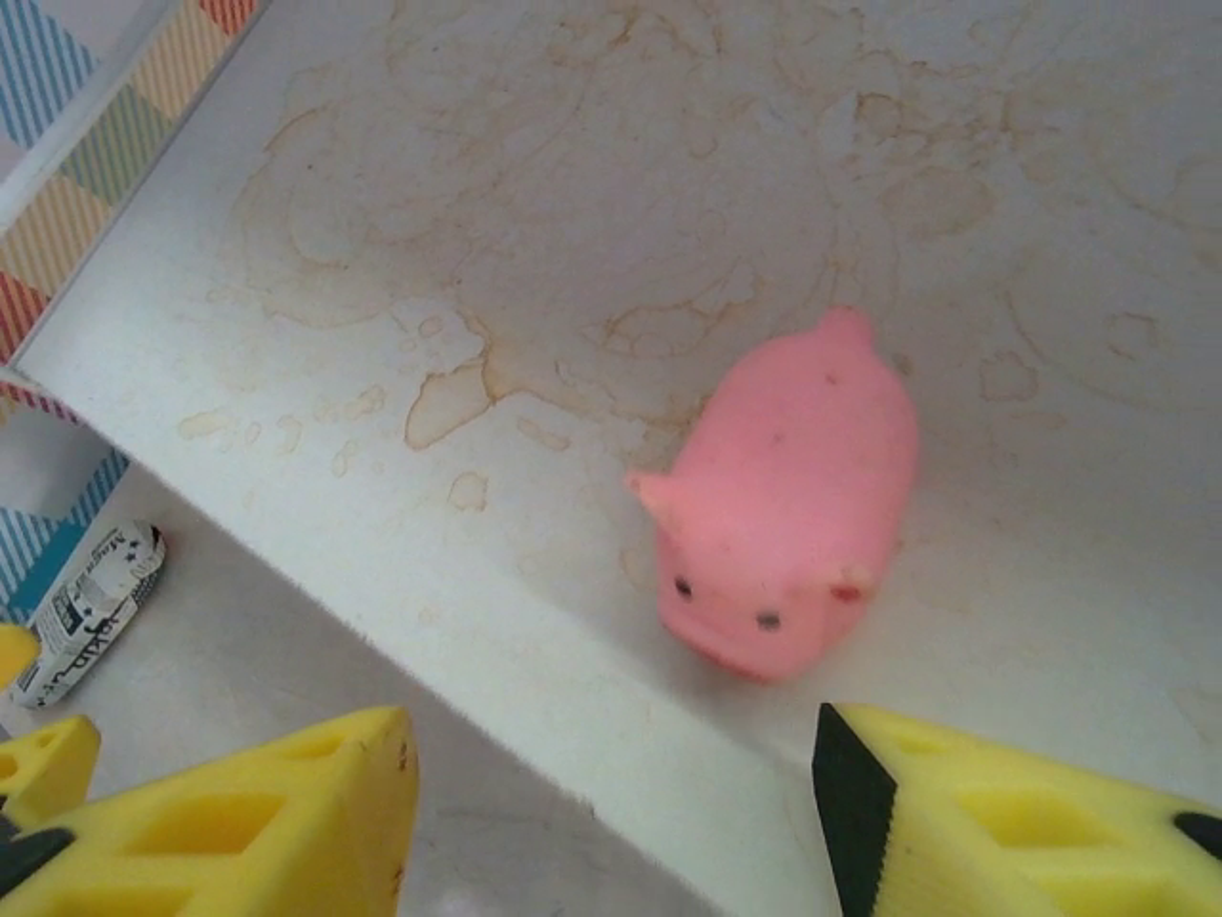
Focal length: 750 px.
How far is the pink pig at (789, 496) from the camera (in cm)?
9.5
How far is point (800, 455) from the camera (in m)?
0.093
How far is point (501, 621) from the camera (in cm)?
12.6
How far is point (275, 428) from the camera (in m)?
0.156
